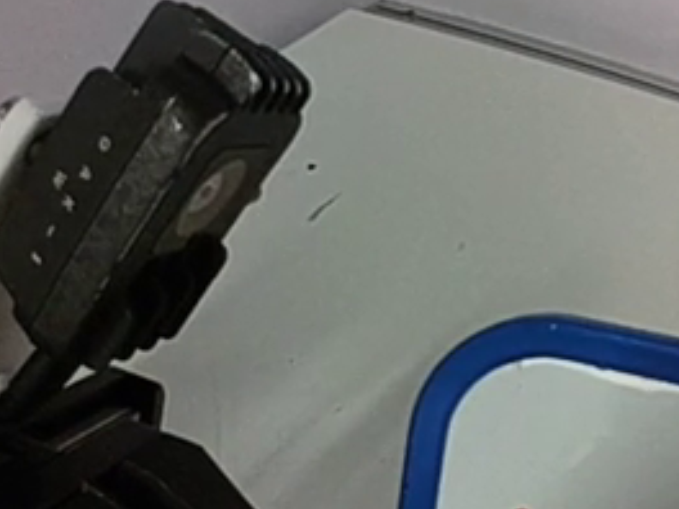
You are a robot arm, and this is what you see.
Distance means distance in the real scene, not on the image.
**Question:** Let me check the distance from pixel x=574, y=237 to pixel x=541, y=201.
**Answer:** 3.3cm.

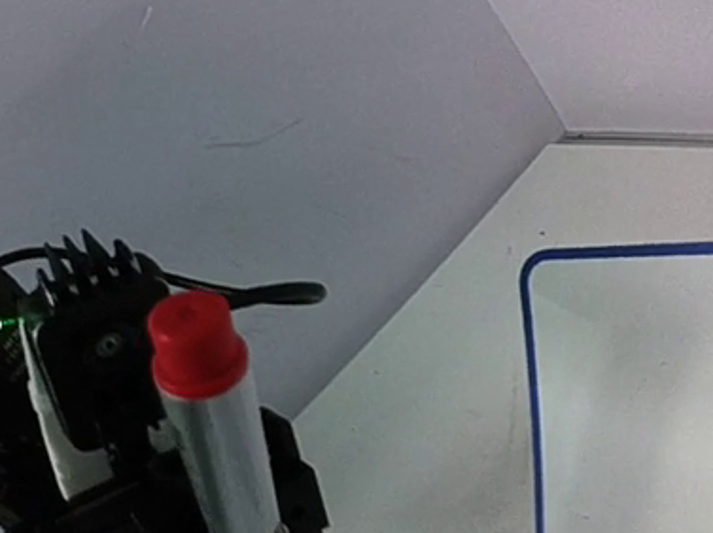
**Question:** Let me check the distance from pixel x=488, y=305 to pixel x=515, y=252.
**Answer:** 8.1cm.

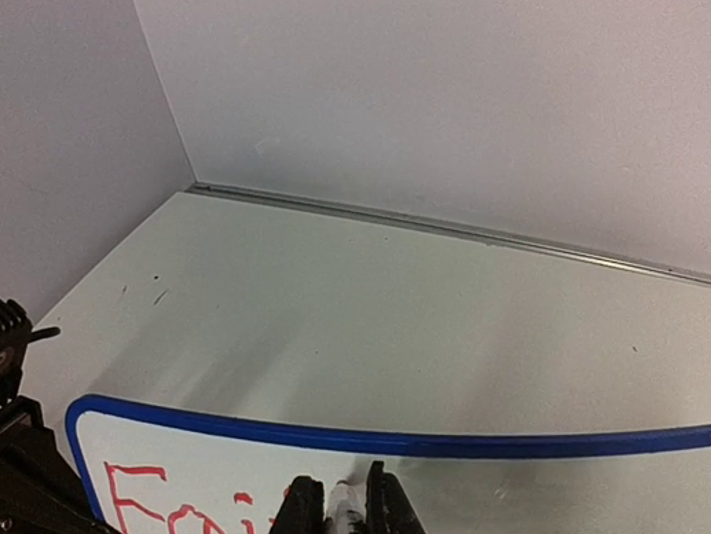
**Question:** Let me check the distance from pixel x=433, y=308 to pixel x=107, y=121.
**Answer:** 49.1cm.

